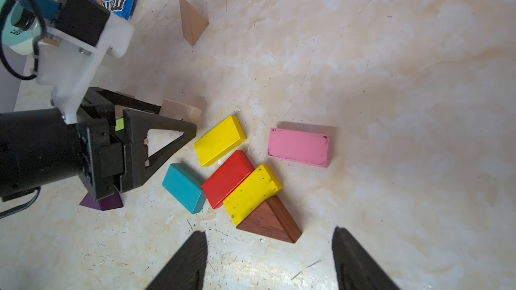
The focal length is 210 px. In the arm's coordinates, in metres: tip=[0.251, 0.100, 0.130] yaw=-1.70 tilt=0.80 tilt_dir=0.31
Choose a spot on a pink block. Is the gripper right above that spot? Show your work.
Pink block: at (297, 146)
Spot straight below the gripper: (320, 208)
Offset right in the image ≈ -0.016 m
Offset up in the image ≈ 0.054 m
Image right, in the arm's axes = (cos(yaw), sin(yaw)) = (cos(-1.70), sin(-1.70)) = (-0.129, -0.992)
Image up, in the arm's axes = (-sin(yaw), cos(yaw)) = (0.992, -0.129)
Move = offset right × image right + offset up × image up = -0.016 × (-0.129, -0.992) + 0.054 × (0.992, -0.129) = (0.056, 0.009) m
Goal = tip + move = (0.251, 0.100) + (0.056, 0.009) = (0.307, 0.109) m
Distance to move = √(0.056² + 0.009²) = 0.057 m
Lined up (within 0.02 m)? 0.057 ≥ 0.02, so no
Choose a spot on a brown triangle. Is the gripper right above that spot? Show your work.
Brown triangle: at (270, 221)
Spot straight below the gripper: (320, 208)
Offset right in the image ≈ -0.040 m
Offset up in the image ≈ -0.010 m
Image right, in the arm's axes = (cos(yaw), sin(yaw)) = (cos(-1.70), sin(-1.70)) = (-0.129, -0.992)
Image up, in the arm's axes = (-sin(yaw), cos(yaw)) = (0.992, -0.129)
Move = offset right × image right + offset up × image up = -0.040 × (-0.129, -0.992) + (-0.010) × (0.992, -0.129) = (-0.005, 0.041) m
Goal = tip + move = (0.251, 0.100) + (-0.005, 0.041) = (0.246, 0.141) m
Distance to move = √((-0.005)² + 0.041²) = 0.041 m
Lined up (within 0.02 m)? 0.041 ≥ 0.02, so no
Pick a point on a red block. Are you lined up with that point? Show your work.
Red block: at (237, 167)
Spot straight below the gripper: (320, 208)
Offset right in the image ≈ -0.085 m
Offset up in the image ≈ 0.036 m
Image right, in the arm's axes = (cos(yaw), sin(yaw)) = (cos(-1.70), sin(-1.70)) = (-0.129, -0.992)
Image up, in the arm's axes = (-sin(yaw), cos(yaw)) = (0.992, -0.129)
Move = offset right × image right + offset up × image up = -0.085 × (-0.129, -0.992) + 0.036 × (0.992, -0.129) = (0.047, 0.080) m
Goal = tip + move = (0.251, 0.100) + (0.047, 0.080) = (0.298, 0.180) m
Distance to move = √(0.047² + 0.080²) = 0.093 m
Lined up (within 0.02 m)? 0.093 ≥ 0.02, so no
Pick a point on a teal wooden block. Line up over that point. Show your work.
Teal wooden block: at (181, 184)
Spot straight below the gripper: (320, 208)
Offset right in the image ≈ -0.163 m
Offset up in the image ≈ 0.018 m
Image right, in the arm's axes = (cos(yaw), sin(yaw)) = (cos(-1.70), sin(-1.70)) = (-0.129, -0.992)
Image up, in the arm's axes = (-sin(yaw), cos(yaw)) = (0.992, -0.129)
Move = offset right × image right + offset up × image up = -0.163 × (-0.129, -0.992) + 0.018 × (0.992, -0.129) = (0.039, 0.159) m
Goal = tip + move = (0.251, 0.100) + (0.039, 0.159) = (0.290, 0.259) m
Distance to move = √(0.039² + 0.159²) = 0.164 m
Lined up already (within 0.02 m)? 0.164 ≥ 0.02, so no
